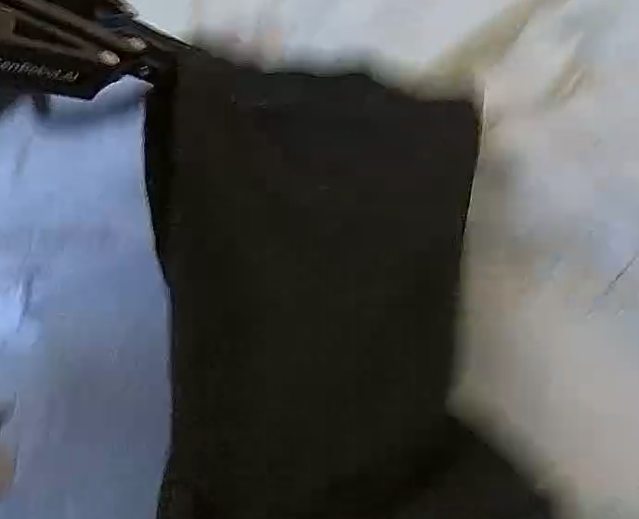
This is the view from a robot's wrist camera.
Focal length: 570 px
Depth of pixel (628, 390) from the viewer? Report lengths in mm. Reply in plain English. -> The camera is separated from pixel (628, 390) by 225 mm.
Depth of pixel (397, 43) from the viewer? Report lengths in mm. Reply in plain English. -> The camera is separated from pixel (397, 43) by 432 mm.
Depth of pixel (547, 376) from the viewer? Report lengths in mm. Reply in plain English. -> The camera is separated from pixel (547, 376) by 235 mm.
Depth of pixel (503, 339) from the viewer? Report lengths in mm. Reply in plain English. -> The camera is separated from pixel (503, 339) by 249 mm.
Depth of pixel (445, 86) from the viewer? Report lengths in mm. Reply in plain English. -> The camera is separated from pixel (445, 86) by 383 mm.
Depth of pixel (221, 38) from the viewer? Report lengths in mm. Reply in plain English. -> The camera is separated from pixel (221, 38) by 482 mm.
